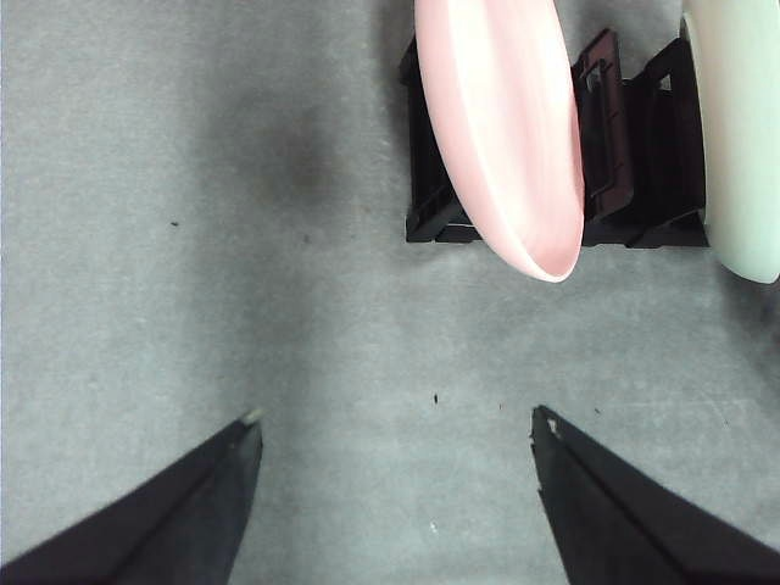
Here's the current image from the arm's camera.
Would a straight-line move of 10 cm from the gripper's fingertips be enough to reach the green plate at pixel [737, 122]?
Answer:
no
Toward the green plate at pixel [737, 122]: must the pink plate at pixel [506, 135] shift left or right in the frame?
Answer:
right
